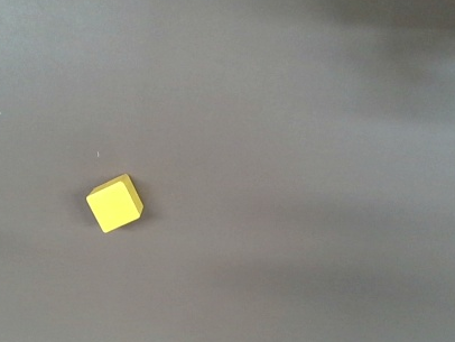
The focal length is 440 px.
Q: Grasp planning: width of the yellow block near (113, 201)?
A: 2.2 inches
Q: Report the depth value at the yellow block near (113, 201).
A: 20.1 inches
